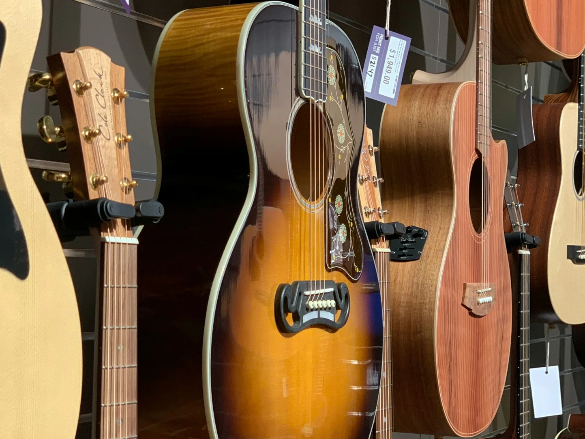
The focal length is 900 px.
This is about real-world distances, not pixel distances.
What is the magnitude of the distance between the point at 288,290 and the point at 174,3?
57 cm

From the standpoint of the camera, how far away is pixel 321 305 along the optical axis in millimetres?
1135

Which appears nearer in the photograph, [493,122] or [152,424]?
[152,424]

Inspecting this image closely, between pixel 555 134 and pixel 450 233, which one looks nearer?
pixel 450 233

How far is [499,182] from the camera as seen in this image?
174 cm

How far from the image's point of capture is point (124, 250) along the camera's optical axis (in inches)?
36.9

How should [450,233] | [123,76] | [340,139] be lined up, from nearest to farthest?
[123,76] → [340,139] → [450,233]

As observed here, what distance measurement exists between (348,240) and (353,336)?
0.13 metres

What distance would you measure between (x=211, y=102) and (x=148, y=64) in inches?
15.8

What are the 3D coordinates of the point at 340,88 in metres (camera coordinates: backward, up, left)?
(-1.25, 0.18, -0.07)

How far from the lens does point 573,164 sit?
2.07 m

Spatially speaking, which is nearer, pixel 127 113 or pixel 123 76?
pixel 123 76

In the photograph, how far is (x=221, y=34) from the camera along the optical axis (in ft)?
3.39

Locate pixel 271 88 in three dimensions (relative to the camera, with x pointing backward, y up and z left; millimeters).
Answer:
(-1072, 155, 25)

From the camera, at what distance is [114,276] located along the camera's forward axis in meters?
0.93

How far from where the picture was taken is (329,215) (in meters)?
1.20

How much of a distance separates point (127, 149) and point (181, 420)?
0.30 meters

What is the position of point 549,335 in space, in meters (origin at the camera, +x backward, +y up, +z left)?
(-2.86, -0.37, -0.81)

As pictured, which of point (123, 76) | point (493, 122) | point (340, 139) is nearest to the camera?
point (123, 76)

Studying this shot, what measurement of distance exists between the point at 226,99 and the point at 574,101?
1349 millimetres

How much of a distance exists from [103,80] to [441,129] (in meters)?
0.73

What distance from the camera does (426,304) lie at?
1.47 m

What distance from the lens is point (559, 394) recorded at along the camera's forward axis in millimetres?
2117
